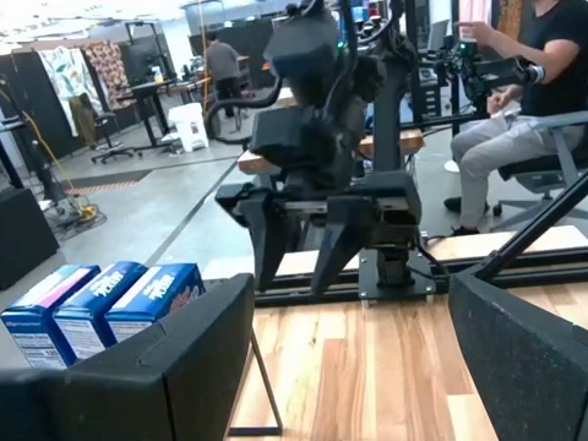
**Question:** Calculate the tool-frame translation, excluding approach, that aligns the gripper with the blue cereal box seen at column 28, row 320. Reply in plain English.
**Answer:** The in-plane displacement from the gripper axis to the blue cereal box seen at column 28, row 320 amounts to 9.6 inches to the left and 4.9 inches down.

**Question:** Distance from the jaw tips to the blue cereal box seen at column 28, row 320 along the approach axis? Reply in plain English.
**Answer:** The approach-axis offset between the TCP and the blue cereal box seen at column 28, row 320 is 6.7 inches.

